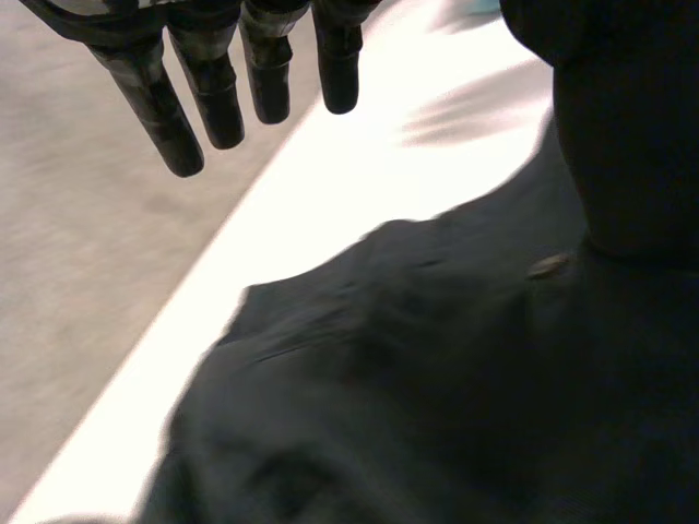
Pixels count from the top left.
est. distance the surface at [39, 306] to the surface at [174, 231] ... 21.7cm
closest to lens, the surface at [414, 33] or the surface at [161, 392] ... The surface at [161, 392]
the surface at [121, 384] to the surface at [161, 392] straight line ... 15.7cm
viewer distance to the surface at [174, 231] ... 71.3cm
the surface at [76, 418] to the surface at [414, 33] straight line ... 76.9cm
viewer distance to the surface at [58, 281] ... 62.7cm
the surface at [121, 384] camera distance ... 62.3cm
